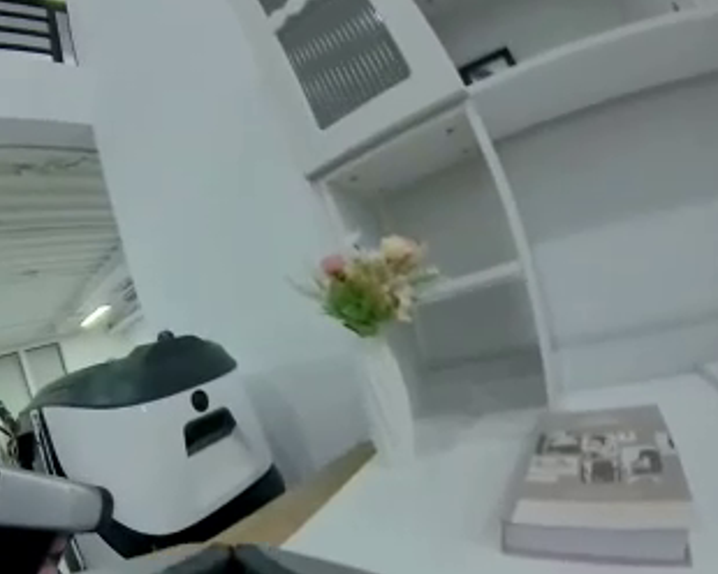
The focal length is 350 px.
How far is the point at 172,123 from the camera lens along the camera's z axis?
1205 millimetres

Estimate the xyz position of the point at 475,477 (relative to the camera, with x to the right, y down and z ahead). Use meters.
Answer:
(0.172, 0.245, 0.445)

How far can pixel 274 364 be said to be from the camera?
107.2cm

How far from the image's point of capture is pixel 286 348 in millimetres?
1047

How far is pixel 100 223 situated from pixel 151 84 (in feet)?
7.198

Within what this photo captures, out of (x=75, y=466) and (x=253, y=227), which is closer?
(x=75, y=466)

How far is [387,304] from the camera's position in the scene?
0.508 meters

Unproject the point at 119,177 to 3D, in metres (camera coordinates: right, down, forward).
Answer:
(-1.070, -0.583, 1.405)

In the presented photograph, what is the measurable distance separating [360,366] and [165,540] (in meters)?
0.555

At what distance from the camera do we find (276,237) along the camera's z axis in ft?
3.389

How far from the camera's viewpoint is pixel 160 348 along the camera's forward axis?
2.329 feet

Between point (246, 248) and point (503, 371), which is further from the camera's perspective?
point (246, 248)

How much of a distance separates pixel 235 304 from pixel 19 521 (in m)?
1.082

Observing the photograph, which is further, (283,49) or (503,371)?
(503,371)

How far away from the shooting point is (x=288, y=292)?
102.9 centimetres

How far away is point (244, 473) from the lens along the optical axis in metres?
0.769

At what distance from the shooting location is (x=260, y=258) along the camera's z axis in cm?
106.7

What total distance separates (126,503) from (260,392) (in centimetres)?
61.5

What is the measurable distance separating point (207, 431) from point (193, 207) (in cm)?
83.8

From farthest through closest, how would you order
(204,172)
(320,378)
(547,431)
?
(204,172) → (320,378) → (547,431)

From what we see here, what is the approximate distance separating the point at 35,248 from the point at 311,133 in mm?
3455

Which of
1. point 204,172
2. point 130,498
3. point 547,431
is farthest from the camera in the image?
point 204,172

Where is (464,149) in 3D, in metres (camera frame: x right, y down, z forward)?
(0.213, -0.271, 0.727)
